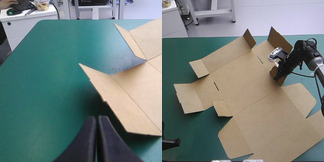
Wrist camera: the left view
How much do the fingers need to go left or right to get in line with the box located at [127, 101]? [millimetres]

Roughly 62 millimetres right for the box located at [127, 101].

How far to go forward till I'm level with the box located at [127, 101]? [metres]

0.227 metres in the pointing direction.

